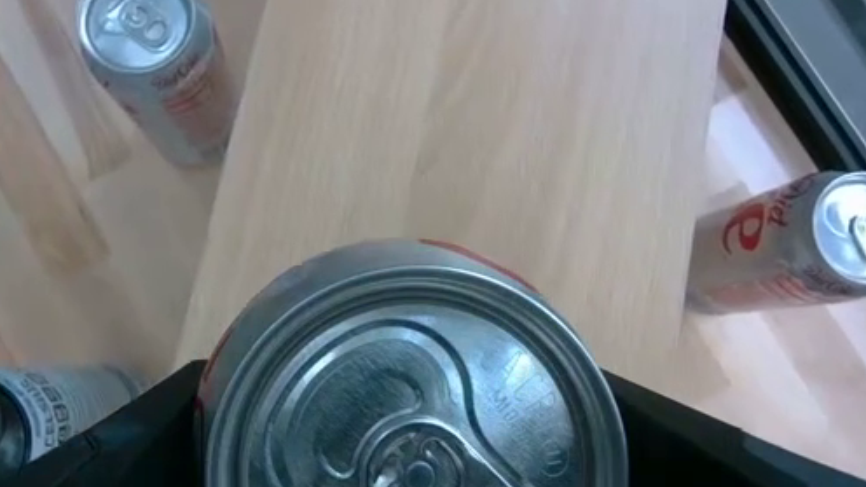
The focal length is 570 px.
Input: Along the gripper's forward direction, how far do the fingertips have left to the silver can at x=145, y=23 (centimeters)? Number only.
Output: 19.2
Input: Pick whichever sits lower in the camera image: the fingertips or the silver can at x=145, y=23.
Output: the fingertips
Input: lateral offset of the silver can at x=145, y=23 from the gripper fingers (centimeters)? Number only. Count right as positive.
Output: -10.7
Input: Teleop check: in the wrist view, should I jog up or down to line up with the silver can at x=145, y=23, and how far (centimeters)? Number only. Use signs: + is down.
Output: -8.1
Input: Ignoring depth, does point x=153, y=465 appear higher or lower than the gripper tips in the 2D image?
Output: lower
